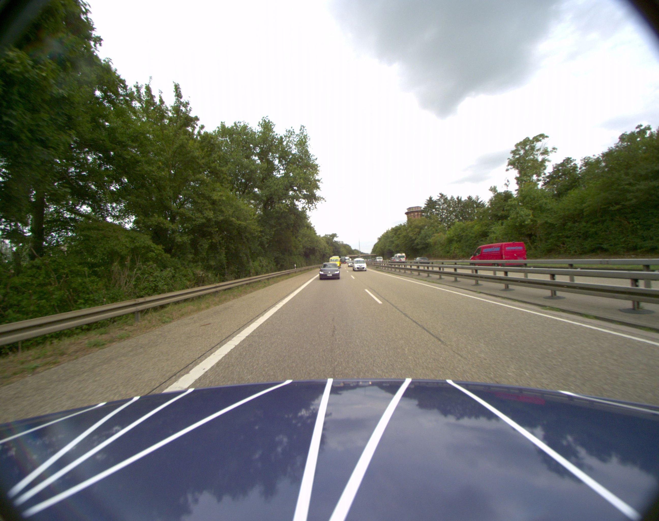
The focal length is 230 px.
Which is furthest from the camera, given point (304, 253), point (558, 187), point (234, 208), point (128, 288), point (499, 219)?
point (304, 253)

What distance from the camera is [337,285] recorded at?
612 inches

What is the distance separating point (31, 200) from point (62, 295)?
9.01ft

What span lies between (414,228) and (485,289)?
6335cm

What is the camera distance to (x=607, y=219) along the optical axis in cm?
2001

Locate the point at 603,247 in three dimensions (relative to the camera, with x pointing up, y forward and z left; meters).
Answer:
(1.33, 20.06, -23.65)

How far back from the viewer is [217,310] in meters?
8.55

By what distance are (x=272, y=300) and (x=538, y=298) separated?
999 cm

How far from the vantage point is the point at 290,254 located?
39629 mm

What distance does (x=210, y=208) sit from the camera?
46.5ft

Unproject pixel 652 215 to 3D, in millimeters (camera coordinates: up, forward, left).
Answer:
(3520, 17035, -23667)

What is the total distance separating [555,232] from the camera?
978 inches

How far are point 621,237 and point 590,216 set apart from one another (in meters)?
2.94

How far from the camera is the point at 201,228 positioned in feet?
53.5

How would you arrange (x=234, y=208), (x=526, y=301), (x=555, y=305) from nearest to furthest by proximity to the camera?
(x=555, y=305)
(x=526, y=301)
(x=234, y=208)

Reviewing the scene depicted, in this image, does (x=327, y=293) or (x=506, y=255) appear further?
(x=506, y=255)

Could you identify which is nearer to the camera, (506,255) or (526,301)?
(526,301)

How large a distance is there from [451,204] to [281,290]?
7495cm

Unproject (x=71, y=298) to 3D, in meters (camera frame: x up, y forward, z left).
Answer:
(-1.13, 7.49, 8.39)

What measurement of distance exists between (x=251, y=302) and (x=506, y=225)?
37.1 m

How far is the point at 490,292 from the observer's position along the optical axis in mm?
9895

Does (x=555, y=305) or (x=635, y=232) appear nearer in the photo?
(x=555, y=305)

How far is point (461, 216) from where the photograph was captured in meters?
70.7
